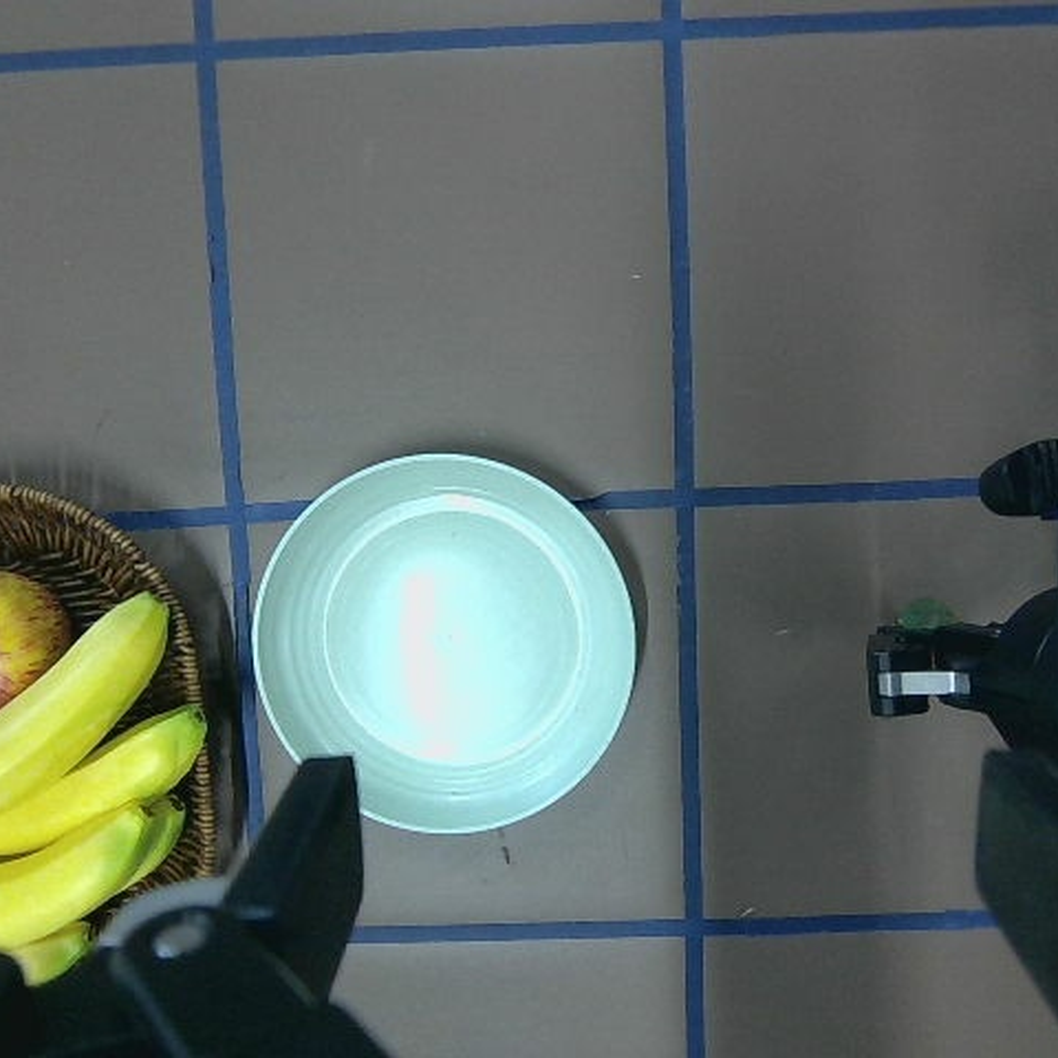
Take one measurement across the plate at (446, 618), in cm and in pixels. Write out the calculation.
Physical size ≈ 19.8 cm
Edge pixels: (294, 522), (598, 760)
Size in the image = √((598 - 294)² + (760 - 522)²) = 386 px
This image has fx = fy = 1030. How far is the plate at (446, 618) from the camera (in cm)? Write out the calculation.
Depth = focal length · physical size / size in the image = 1030 · 19.8 / 386 = 52.8 cm
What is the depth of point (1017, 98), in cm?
51.8
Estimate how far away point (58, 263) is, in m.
0.54
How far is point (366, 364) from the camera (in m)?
0.54
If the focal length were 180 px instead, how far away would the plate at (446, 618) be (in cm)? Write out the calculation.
Depth = focal length · physical size / size in the image = 180 · 19.8 / 386 = 9.2 cm
